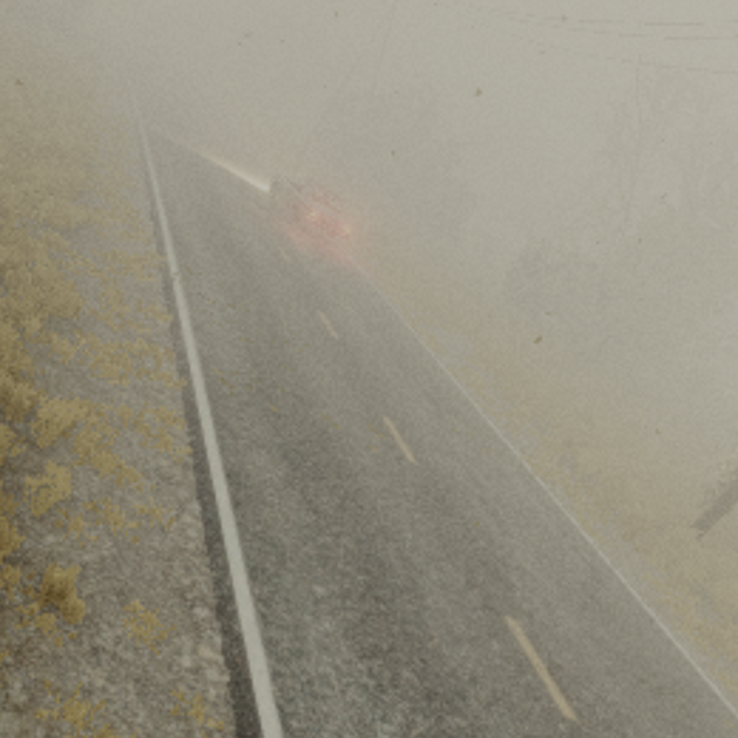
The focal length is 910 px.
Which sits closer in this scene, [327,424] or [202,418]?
[202,418]

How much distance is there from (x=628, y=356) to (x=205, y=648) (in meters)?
28.8

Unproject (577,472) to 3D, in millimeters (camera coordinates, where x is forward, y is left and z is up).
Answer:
(20482, -4048, -1989)

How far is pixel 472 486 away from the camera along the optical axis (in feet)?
49.7

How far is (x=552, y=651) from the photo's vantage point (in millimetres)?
11375

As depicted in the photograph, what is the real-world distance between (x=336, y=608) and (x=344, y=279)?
656 inches

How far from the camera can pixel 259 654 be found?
818 centimetres

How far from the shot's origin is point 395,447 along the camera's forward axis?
14.8m

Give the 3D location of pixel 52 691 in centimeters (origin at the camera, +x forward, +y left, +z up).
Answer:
(655, 231, -232)

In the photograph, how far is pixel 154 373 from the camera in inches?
500

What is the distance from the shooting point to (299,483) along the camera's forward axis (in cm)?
1163

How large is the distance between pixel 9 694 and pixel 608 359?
3095 centimetres

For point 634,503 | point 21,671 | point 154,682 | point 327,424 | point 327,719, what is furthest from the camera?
point 634,503

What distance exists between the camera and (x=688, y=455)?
28.0m

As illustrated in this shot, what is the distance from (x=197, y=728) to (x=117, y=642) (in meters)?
0.91

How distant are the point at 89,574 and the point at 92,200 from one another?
13.5 meters

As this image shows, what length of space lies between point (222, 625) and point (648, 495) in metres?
14.5

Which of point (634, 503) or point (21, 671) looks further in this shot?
point (634, 503)

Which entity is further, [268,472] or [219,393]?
[219,393]

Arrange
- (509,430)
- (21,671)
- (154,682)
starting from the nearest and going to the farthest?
(21,671)
(154,682)
(509,430)
